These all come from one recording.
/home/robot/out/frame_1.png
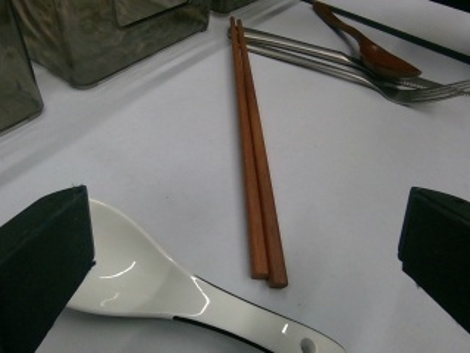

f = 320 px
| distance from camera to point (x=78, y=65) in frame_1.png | 19.6 cm |
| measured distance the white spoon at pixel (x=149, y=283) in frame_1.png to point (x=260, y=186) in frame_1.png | 7.7 cm |
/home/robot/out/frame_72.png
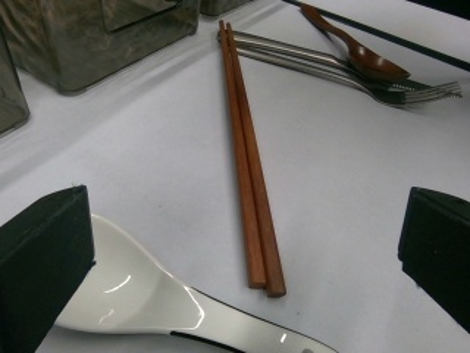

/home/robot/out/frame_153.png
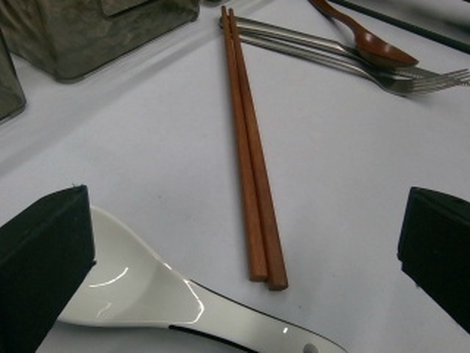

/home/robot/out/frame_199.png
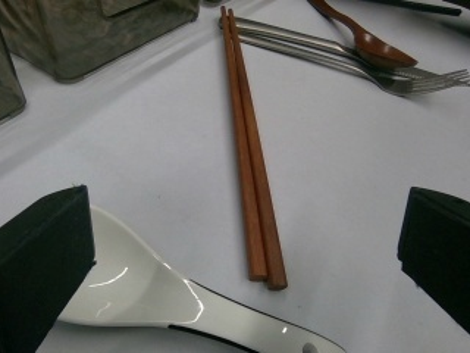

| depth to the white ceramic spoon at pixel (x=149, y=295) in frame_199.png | 11.6 cm |
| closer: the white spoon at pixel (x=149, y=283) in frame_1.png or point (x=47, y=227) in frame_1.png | point (x=47, y=227) in frame_1.png |
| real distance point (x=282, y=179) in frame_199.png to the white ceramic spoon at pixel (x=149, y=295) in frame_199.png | 9.7 cm |
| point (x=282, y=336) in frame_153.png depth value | 11.3 cm |
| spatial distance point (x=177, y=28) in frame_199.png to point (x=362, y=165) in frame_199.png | 18.5 cm |
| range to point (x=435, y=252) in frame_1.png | 8.1 cm |
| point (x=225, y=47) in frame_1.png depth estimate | 28.1 cm |
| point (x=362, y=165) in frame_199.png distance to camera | 20.2 cm |
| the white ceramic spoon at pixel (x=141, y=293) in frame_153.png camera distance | 11.5 cm |
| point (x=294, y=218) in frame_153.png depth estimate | 16.5 cm |
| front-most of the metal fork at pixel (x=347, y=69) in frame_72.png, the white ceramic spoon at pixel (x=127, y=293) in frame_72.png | the white ceramic spoon |
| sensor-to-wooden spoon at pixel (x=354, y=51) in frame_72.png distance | 29.3 cm |
